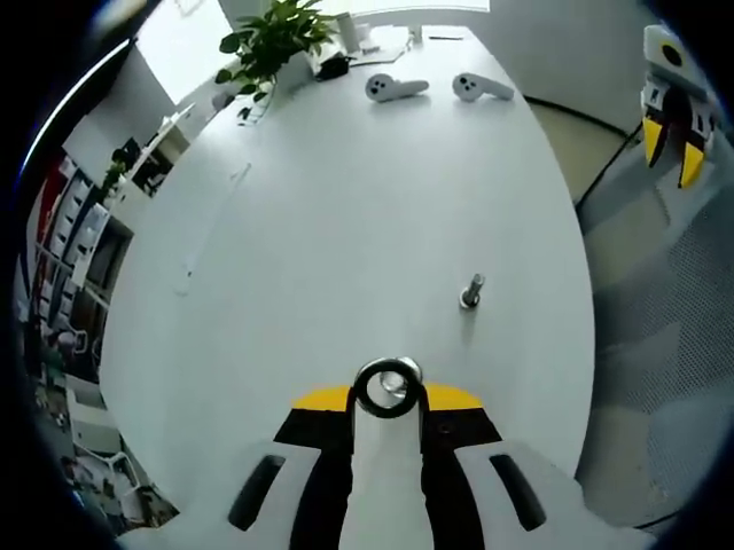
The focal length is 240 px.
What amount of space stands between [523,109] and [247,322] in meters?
0.61

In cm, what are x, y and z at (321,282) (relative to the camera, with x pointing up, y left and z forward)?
(-0.5, 7.0, 27.1)

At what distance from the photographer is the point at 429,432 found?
0.07 meters

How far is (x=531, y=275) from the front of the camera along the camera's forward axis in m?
0.23

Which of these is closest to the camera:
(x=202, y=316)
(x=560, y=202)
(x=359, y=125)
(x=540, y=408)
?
(x=540, y=408)

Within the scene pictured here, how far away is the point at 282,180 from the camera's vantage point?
1.192ft

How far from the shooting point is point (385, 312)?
24.4 centimetres

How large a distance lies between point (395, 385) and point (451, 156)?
1.011 ft

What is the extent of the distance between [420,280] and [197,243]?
41.0 centimetres

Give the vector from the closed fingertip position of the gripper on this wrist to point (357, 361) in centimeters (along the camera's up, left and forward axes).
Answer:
(-3.2, 2.3, 10.5)

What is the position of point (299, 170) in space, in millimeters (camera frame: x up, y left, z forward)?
(182, 140, 363)

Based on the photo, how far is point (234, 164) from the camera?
1.443ft

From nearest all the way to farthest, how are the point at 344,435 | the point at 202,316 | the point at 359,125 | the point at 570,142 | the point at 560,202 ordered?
the point at 344,435 → the point at 560,202 → the point at 202,316 → the point at 359,125 → the point at 570,142

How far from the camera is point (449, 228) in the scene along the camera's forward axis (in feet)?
0.88

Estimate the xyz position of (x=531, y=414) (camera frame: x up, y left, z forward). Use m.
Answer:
(-0.131, -0.144, 0.175)

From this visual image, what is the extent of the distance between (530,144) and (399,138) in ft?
0.72

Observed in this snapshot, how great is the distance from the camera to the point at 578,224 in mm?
240

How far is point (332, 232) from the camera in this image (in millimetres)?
296

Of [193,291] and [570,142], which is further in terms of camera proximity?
[570,142]

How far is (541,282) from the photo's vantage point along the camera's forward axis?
222 mm

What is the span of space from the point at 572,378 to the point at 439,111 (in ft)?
1.53

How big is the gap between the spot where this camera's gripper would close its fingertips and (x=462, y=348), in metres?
0.12

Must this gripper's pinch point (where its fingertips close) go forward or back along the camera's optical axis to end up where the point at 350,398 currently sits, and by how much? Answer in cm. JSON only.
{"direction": "back", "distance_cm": 2.9}

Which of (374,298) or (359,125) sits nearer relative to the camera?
(374,298)

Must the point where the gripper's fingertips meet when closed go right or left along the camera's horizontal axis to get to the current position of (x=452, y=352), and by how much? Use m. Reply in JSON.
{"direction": "right", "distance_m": 0.068}

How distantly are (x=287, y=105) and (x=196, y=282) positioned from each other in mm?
534
